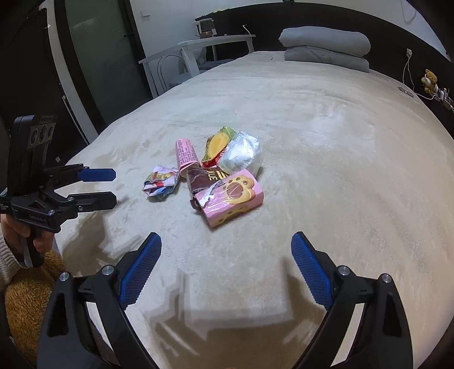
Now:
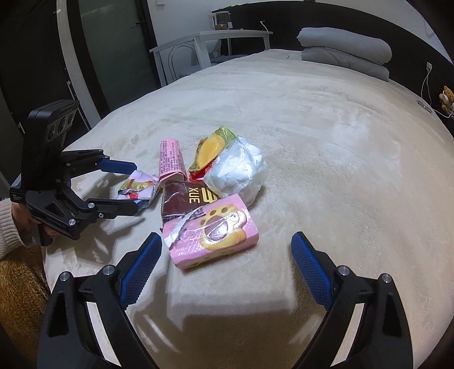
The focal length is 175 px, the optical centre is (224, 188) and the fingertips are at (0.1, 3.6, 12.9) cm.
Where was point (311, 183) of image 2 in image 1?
[296, 161]
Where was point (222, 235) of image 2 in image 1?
[239, 193]
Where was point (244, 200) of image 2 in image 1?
[250, 172]
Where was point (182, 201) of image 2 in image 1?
[204, 179]
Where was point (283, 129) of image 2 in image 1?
[272, 125]
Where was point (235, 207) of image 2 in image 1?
[245, 176]
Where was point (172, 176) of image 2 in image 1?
[190, 166]
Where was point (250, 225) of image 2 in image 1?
[257, 186]
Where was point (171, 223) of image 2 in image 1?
[201, 192]
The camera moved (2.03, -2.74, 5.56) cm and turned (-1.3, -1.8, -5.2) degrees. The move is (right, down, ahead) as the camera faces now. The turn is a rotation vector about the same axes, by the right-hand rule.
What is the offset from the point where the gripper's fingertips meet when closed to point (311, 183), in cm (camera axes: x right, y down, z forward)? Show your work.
Same point in image 1: (296, 161)
Lens distortion: too large to triangulate
Depth: about 15.8 cm
Right of the camera: about 8.6 cm
Down from the camera: about -0.5 cm
Offset = (right, down, depth) - fingertips = (8.6, -0.5, 15.8) - (0.1, 3.6, 12.9) = (8.5, -4.1, 2.9) cm
Between the fingers? no
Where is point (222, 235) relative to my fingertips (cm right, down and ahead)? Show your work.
Same point in image 1: (239, 193)
Lens distortion: small
Without the rotation = (239, 193) rotated by (1.3, 1.8, 5.2) degrees = (244, 191)
Shift in y = 191 - 235 = -44 px
Pixels from centre = 191 - 188 = 3 px
Depth = (focal length * move down - pixels from centre * move ahead) / shift = (175 * (-2.74) - 3 * 5.56) / (-44) = (-479.5 - 16.68) / (-44) = -496.18 / (-44) = 11.3 cm
Right of the camera = (x - centre x) * depth / focal length = (222 - 224) * 11.3 / 175 = -0.1 cm
Down from the camera = (y - centre y) * depth / focal length = (235 - 188) * 11.3 / 175 = 3.0 cm
Offset = (right, down, depth) - fingertips = (-0.1, 3.0, 11.3) - (0.1, 3.6, 12.9) = (-0.2, -0.6, -1.6) cm
Between the fingers? yes
